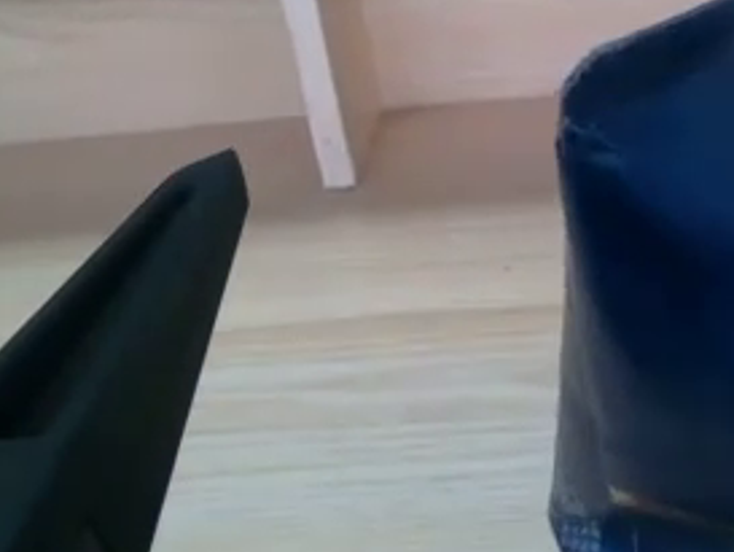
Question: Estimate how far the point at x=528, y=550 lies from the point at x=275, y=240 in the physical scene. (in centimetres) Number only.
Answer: 22.4

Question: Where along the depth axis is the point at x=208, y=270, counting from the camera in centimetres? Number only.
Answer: 11.0

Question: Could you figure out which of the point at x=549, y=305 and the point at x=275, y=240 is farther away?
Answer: point at x=275, y=240

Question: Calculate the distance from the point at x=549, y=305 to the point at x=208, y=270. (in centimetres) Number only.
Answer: 26.6

